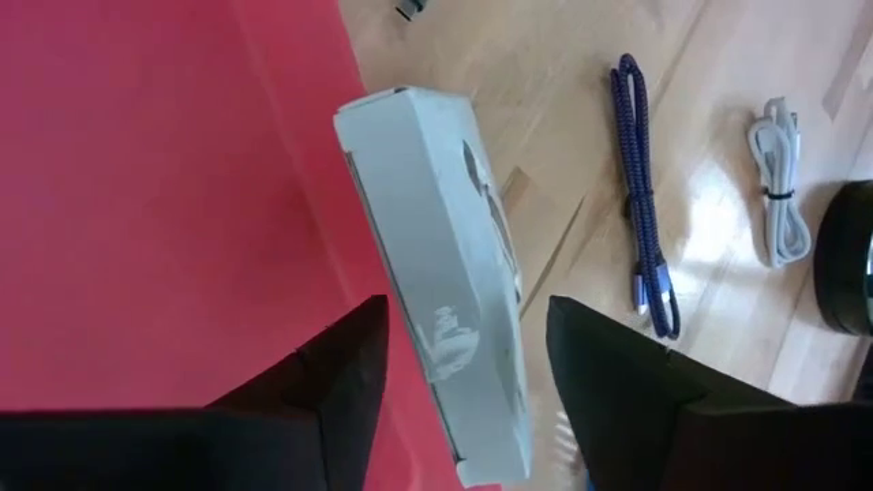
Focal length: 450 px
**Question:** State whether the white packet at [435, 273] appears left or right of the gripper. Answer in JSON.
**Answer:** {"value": "left"}

